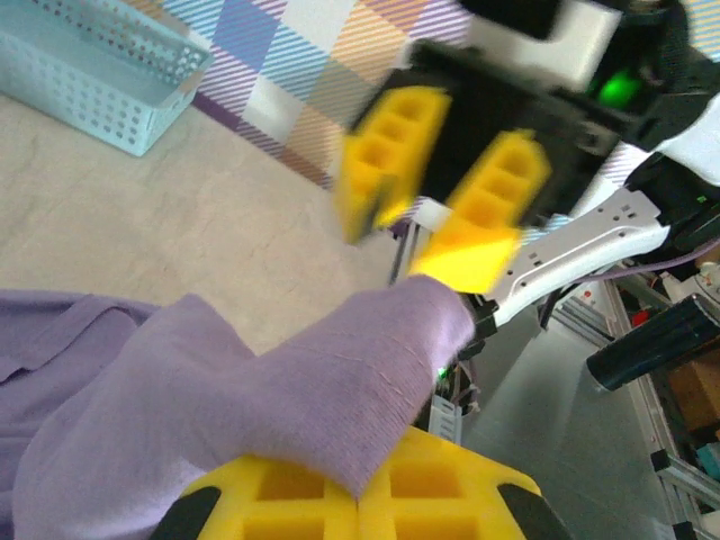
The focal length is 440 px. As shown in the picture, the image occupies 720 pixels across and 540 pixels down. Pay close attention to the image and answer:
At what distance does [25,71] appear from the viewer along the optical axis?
1.599 ft

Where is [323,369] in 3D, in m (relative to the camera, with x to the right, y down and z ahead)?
(-0.005, 0.015, 0.069)

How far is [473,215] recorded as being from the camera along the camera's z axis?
0.149 metres

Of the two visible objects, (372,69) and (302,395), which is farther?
(372,69)

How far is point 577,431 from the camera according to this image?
25.91 inches

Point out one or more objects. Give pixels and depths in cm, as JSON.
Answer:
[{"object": "stretched purple fabric", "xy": [282, 384], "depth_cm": 6.9}]

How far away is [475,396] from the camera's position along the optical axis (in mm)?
590

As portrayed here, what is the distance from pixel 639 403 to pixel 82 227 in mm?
925

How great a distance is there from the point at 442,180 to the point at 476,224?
6.5 cm

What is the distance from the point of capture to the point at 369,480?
0.064 meters

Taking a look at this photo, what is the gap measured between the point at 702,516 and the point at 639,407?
17.5cm

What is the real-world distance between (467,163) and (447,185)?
1.5 cm

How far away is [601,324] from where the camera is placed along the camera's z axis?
931 millimetres

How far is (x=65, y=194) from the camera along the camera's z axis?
0.475m

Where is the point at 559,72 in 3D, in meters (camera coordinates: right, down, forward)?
(0.085, -0.082, 0.180)

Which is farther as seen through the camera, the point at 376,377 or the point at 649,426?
the point at 649,426

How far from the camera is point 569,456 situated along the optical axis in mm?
615

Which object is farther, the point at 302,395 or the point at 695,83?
the point at 695,83
